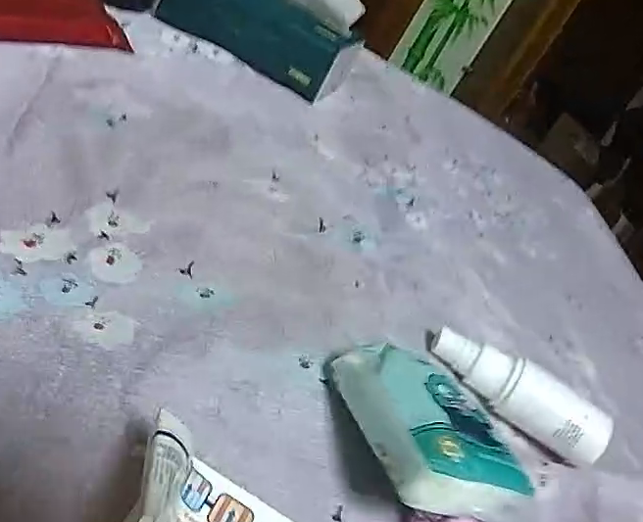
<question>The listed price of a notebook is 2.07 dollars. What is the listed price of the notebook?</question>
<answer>2.07 dollars</answer>
<question>From where this photo was taken, how far away is the spot at pixel 633,204 in centimetres? Just the number.</question>
<answer>312.5</answer>
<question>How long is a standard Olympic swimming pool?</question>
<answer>50 metres</answer>
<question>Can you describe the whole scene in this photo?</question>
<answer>Several everyday items are spread out on a pale floral cloth, including a soft teal and white pack, a white bottle lying on its side and a dark teal box. Part of a red item shows at the top left, and a picture of green bamboo is visible in the background.</answer>
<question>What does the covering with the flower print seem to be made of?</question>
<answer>Fabric</answer>
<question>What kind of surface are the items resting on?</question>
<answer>They are resting on a pale purplish-grey surface with a floral pattern.</answer>
<question>Please tell me the depth of the teal tissue pack at pixel 431,435 as seen from the camera. Give it in centimetres. Just the number.</question>
<answer>18.0</answer>
<question>How far does the camera sit from the spot at pixel 234,84 in centimetres? Just the number.</question>
<answer>40.3</answer>
<question>Which is the far one, the white bottle at pixel 524,394 or the spot at pixel 464,48?</question>
<answer>spot at pixel 464,48</answer>
